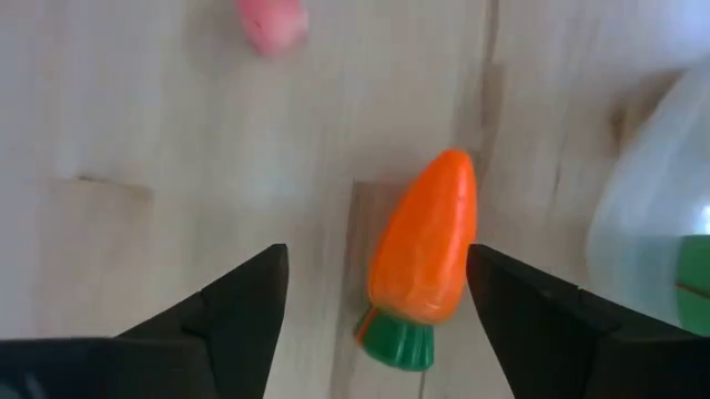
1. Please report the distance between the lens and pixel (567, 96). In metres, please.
~0.174 metres
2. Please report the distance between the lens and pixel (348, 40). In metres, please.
~0.165 metres
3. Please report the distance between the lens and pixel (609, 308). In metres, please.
~0.070 metres
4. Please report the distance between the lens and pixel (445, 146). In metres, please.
~0.170 metres
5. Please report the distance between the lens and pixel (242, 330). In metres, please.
~0.069 metres
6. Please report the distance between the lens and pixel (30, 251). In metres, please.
~0.157 metres
